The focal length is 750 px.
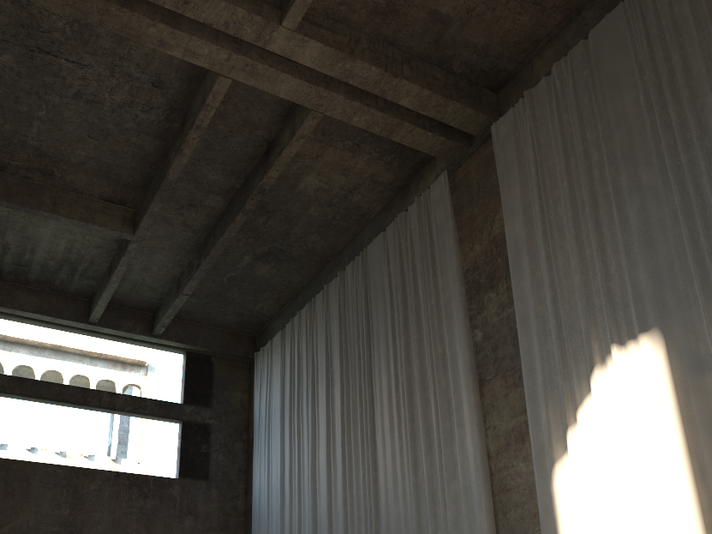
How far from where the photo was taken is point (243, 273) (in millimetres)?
16106

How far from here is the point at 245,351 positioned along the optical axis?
59.9 ft

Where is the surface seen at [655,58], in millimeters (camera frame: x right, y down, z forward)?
(3412, -2338, 9113)

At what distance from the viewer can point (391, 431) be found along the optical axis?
38.7 feet

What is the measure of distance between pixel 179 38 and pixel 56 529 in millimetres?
9833

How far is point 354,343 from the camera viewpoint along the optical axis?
45.0 ft

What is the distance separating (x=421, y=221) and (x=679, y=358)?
18.9 feet

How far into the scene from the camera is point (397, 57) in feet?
36.5

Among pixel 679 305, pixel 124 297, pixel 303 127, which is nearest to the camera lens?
pixel 679 305

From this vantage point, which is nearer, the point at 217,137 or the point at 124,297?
the point at 217,137

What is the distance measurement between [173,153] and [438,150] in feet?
13.7

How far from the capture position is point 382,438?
12004 millimetres

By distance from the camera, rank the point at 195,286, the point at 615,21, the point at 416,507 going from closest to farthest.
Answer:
1. the point at 615,21
2. the point at 416,507
3. the point at 195,286

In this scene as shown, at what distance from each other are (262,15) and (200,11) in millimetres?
771

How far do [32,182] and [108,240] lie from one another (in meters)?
1.99

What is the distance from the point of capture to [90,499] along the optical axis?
14997 millimetres

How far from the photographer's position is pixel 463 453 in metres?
10.1

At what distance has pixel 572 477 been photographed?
8224mm

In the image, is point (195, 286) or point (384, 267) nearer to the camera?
point (384, 267)

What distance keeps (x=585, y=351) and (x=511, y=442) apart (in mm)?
1715

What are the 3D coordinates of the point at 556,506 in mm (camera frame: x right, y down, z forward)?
(2301, 2718, 8342)

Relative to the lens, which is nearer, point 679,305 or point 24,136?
point 679,305

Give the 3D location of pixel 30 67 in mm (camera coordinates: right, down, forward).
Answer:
(-4639, -2803, 11238)
